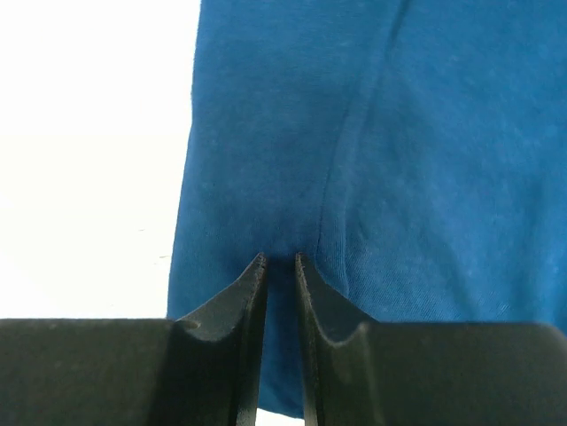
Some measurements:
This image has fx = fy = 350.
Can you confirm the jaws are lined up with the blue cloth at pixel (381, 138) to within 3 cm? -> no
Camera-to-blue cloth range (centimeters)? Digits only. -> 13.5
